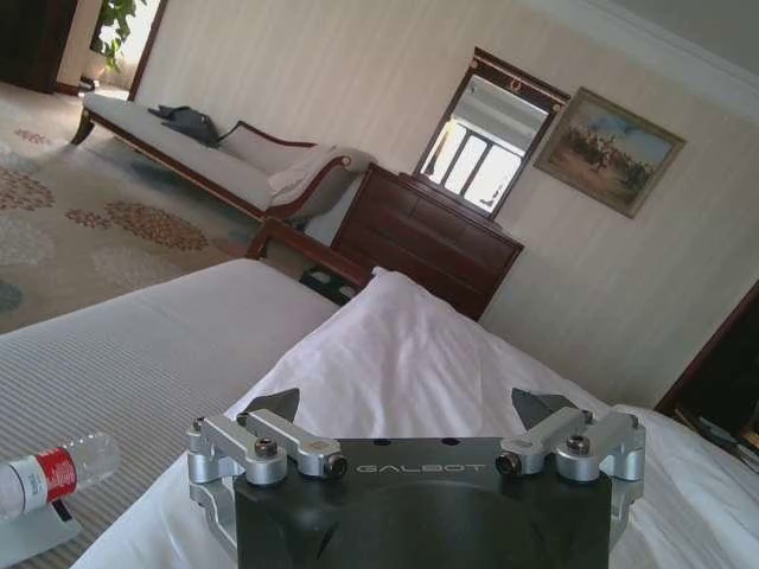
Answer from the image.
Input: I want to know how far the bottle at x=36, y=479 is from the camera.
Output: 21.4 inches.
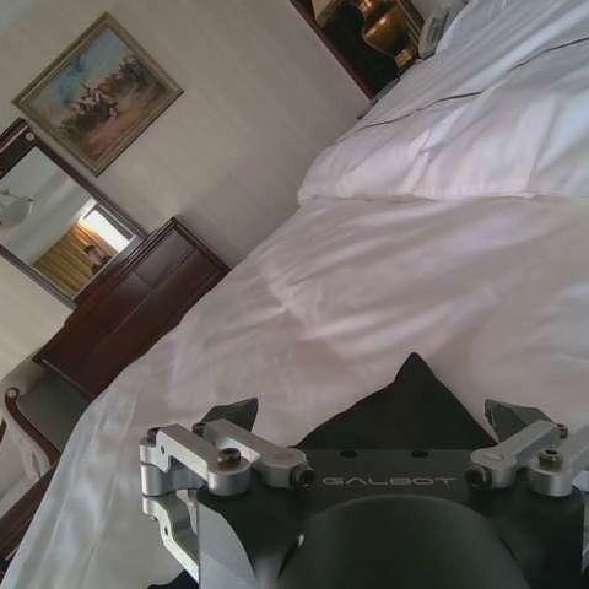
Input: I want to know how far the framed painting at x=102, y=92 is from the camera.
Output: 120.0 inches.
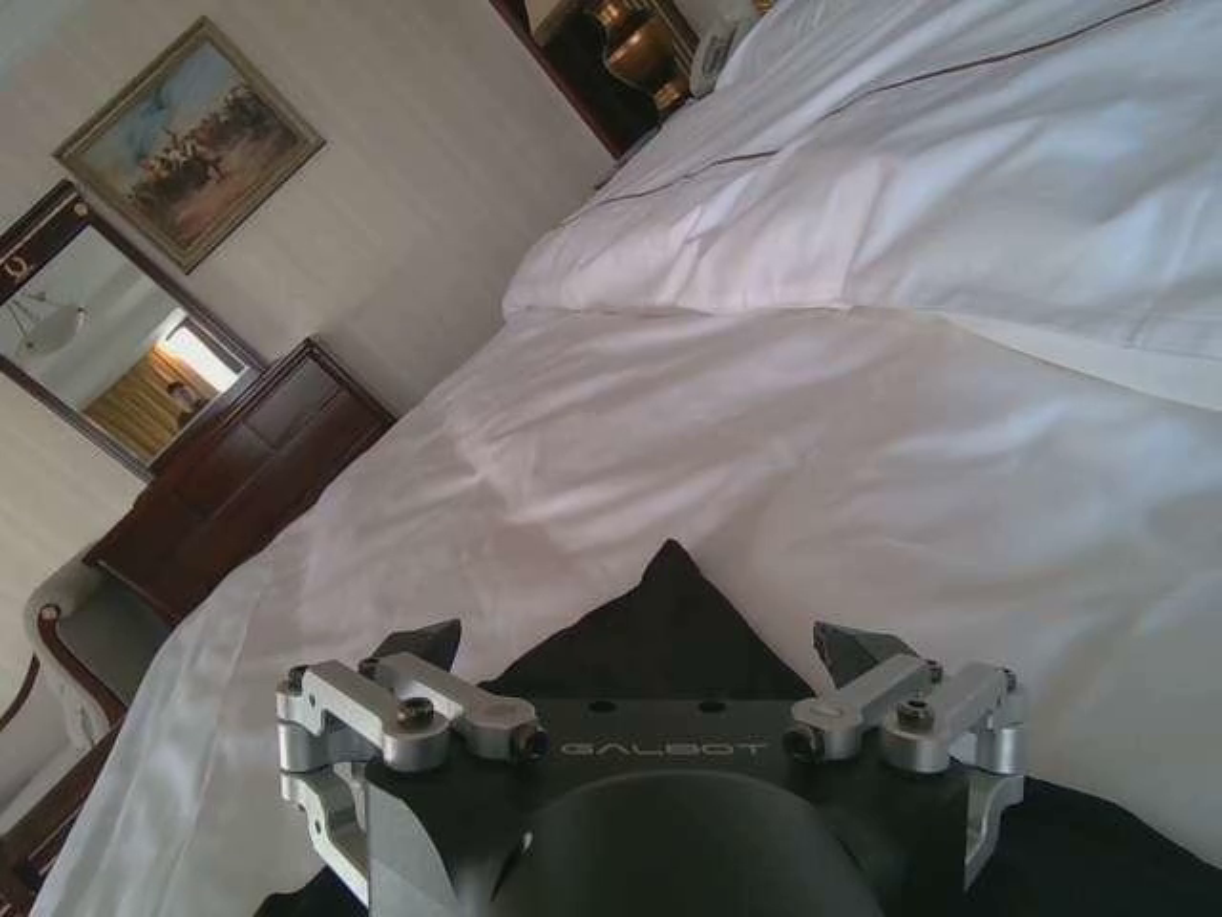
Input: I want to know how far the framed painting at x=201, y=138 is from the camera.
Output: 119.4 inches.
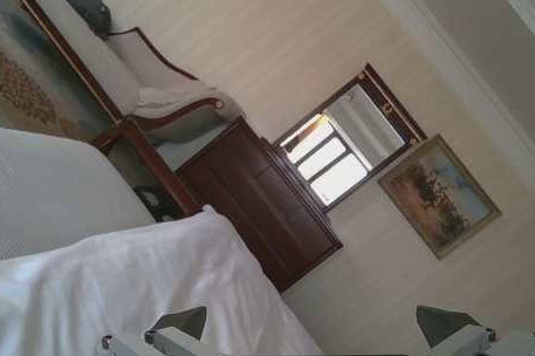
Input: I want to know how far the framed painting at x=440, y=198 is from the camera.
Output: 144.6 inches.
